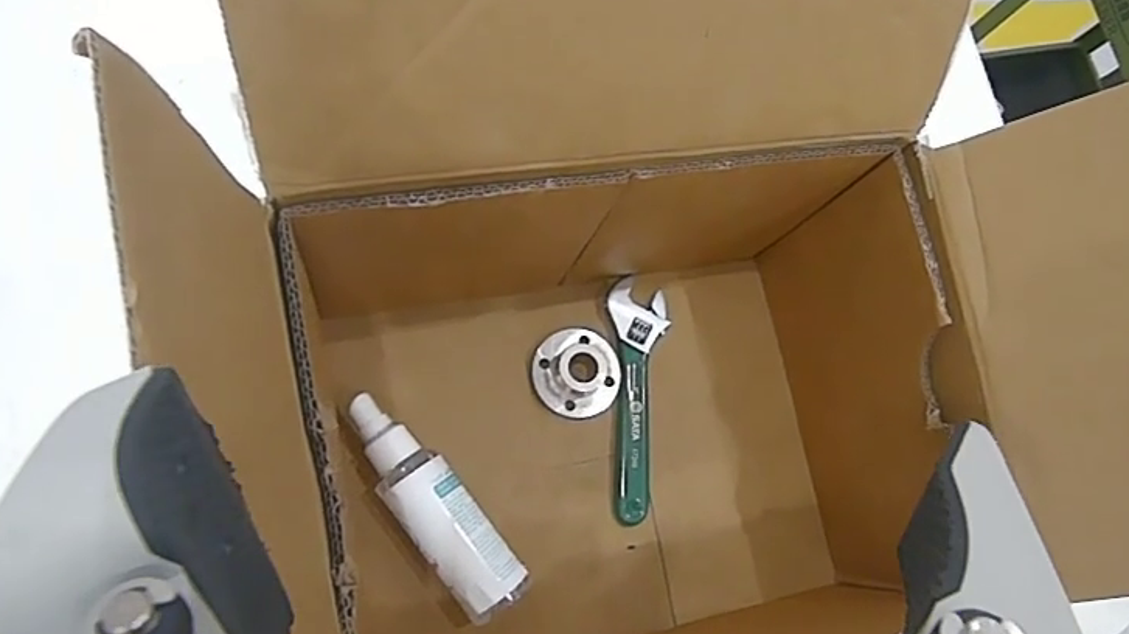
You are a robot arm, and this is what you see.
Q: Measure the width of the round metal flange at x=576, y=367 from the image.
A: 5 centimetres
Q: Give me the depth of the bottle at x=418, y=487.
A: 37 centimetres
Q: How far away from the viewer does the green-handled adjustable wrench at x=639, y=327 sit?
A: 44 centimetres
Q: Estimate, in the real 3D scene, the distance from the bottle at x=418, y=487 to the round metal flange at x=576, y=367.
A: 12 centimetres
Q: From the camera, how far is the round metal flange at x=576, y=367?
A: 43 centimetres
